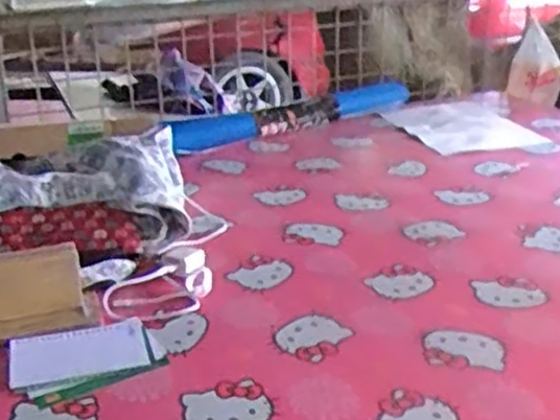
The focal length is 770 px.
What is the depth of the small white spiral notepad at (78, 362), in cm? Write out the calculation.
Edge pixels: (8, 378), (165, 350)
Physical span ≈ 15.8 cm
Span in pixels = √((165 − 8)² + (378 − 350)²) = 159 px
Depth = focal length × physical span / span in pixels = 770 × 15.8 / 159 = 76.5 cm
